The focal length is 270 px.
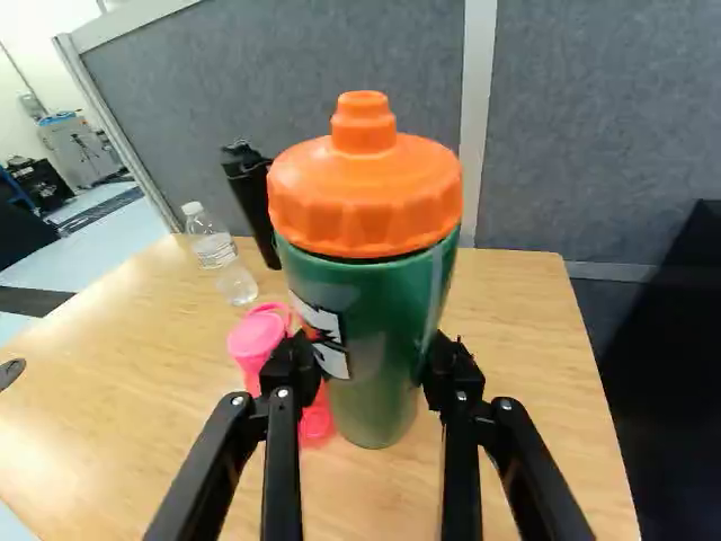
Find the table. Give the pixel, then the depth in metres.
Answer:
[508,328], 0.406 metres

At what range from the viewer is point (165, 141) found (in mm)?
679

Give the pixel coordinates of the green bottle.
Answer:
(383, 389)

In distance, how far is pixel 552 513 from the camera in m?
0.080

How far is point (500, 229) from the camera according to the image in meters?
0.560

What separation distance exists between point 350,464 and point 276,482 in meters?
0.258

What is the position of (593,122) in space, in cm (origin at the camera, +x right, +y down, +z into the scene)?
(34.3, -24.5, 40.4)

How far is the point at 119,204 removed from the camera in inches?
150.78

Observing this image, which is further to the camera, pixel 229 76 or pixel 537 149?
pixel 229 76

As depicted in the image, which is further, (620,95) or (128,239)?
(128,239)

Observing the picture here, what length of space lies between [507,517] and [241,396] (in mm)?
285

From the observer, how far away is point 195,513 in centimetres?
8.0

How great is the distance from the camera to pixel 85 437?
1.206 feet

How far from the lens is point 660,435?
0.429 metres

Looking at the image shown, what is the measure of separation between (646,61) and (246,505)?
2.451 feet

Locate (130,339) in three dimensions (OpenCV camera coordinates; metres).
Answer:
(-0.461, 0.112, 0.510)

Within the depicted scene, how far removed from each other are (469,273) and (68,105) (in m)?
6.943

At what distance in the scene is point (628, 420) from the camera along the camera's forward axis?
53.0 cm
